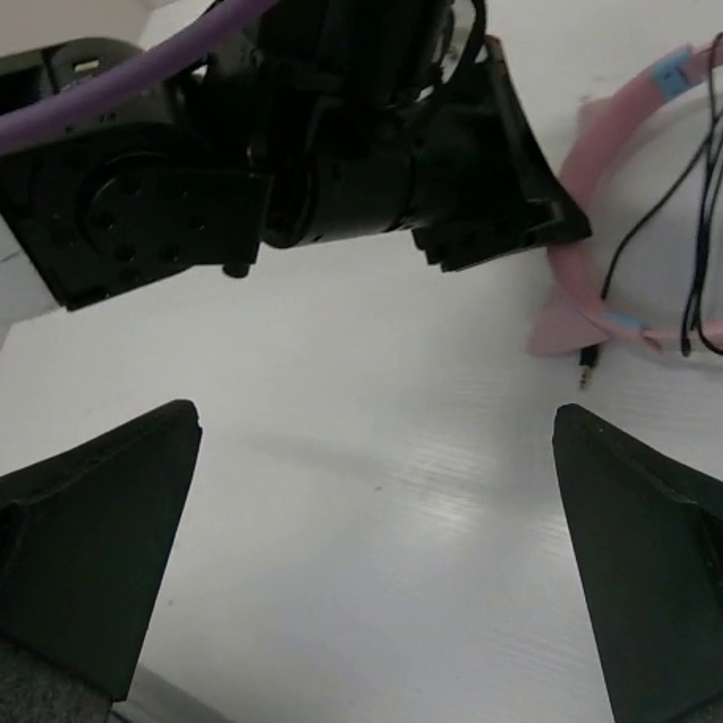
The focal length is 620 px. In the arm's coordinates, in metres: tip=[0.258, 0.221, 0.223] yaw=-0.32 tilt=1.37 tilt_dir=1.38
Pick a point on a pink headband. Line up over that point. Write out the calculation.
Pink headband: at (578, 320)
Where the gripper would land: (612, 534)
Error right in the image ≈ 0.004 m
Error up in the image ≈ 0.110 m
Image right, in the arm's axes = (cos(yaw), sin(yaw)) = (cos(-0.32), sin(-0.32)) = (0.949, -0.315)
Image up, in the arm's axes = (-sin(yaw), cos(yaw)) = (0.315, 0.949)
Move = error right · image right + error up · image up = 0.004 · (0.949, -0.315) + 0.110 · (0.315, 0.949) = (0.038, 0.103) m
Target = tip + move = (0.258, 0.221) + (0.038, 0.103) = (0.296, 0.324) m
Distance to move = √(0.038² + 0.103²) = 0.110 m
Already lined up (within 0.02 m)? 0.110 ≥ 0.02, so no
